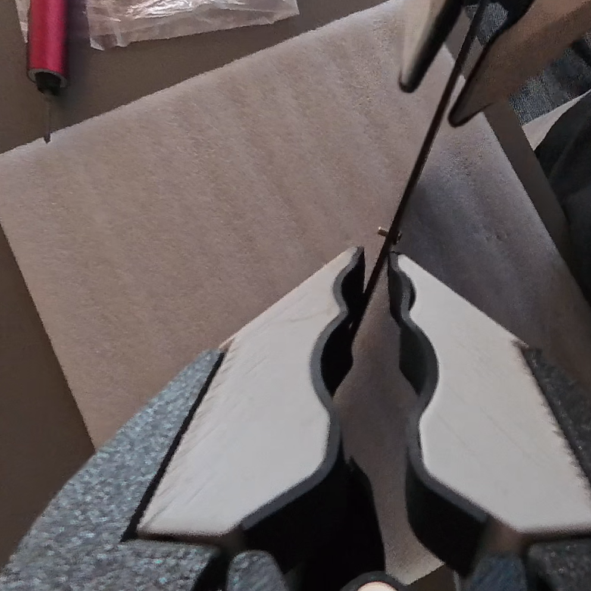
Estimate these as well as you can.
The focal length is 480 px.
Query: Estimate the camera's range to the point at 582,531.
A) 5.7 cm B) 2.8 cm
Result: A
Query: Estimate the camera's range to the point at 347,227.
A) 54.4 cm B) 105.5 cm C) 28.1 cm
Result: C
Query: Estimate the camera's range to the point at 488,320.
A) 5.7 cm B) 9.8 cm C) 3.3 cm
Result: B
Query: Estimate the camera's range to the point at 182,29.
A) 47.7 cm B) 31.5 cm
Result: B
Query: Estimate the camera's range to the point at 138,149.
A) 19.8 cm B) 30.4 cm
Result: B
